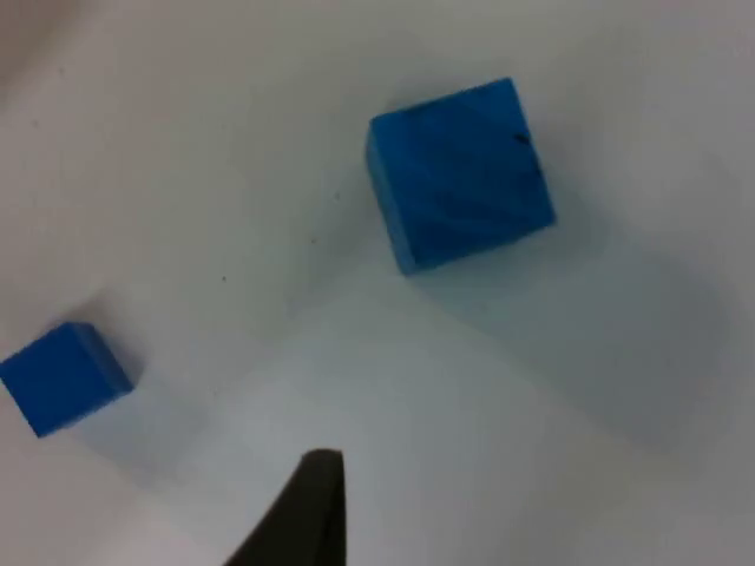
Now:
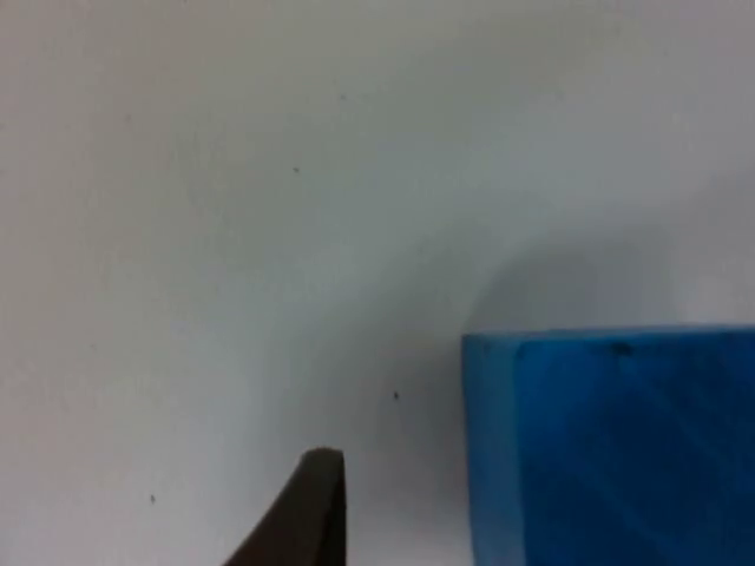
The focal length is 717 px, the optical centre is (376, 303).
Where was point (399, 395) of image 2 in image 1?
[342, 195]
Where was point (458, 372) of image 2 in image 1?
[371, 175]
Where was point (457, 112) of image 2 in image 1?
[335, 34]
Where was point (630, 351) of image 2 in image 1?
[429, 111]
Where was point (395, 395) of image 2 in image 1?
[340, 196]
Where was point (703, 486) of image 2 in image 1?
[475, 163]
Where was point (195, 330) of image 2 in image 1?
[223, 185]
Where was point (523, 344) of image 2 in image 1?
[380, 120]
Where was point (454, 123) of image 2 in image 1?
[335, 40]
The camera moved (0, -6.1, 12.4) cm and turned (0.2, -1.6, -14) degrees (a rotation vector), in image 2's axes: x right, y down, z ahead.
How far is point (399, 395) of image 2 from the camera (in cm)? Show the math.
Match in image 1: (342, 195)
Lens distortion: small
Corrected for the turn = (342, 195) rotated by (-0.2, 1.6, 14) degrees = (389, 195)
Shift in y = 195 − 395 = -200 px
Pixels from centre = 195 − 303 = -108 px
Depth = (focal length × move down − pixels from centre × move ahead) / shift = (717 × (-6.1) − (-108) × 12.4) / (-200) = (-4373.7 − (-1339.2)) / (-200) = -3034.5 / (-200) = 15.2 cm
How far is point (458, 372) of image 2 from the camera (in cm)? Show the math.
Match in image 1: (371, 175)
Lens distortion: small
Corrected for the turn = (371, 175) rotated by (-0.2, 1.6, 14) degrees = (422, 182)
Shift in y = 182 − 372 = -190 px
Pixels from centre = 182 − 303 = -121 px
Depth = (focal length × move down − pixels from centre × move ahead) / shift = (717 × (-6.1) − (-121) × 12.4) / (-190) = (-4373.7 − (-1500.4)) / (-190) = -2873.3 / (-190) = 15.1 cm
